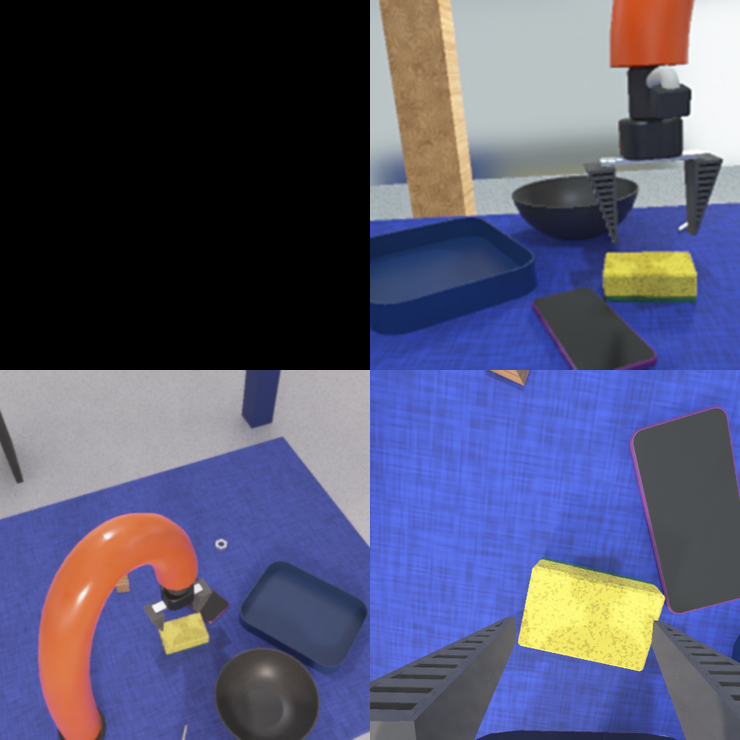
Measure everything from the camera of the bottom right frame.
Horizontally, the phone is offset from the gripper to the right.
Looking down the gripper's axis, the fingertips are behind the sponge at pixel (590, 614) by 3 centimetres.
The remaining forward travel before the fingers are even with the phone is 5 centimetres.
